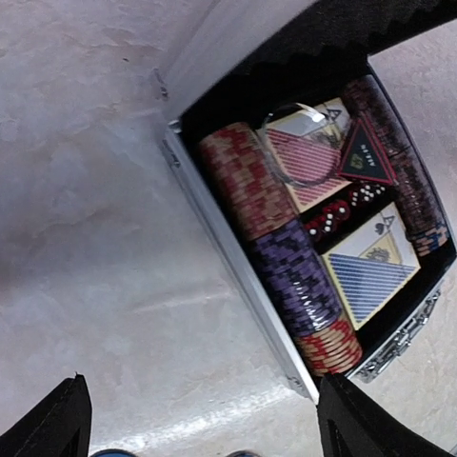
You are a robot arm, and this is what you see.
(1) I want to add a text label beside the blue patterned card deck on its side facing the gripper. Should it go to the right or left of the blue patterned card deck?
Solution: left
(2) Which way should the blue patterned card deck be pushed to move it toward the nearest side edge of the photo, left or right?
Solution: right
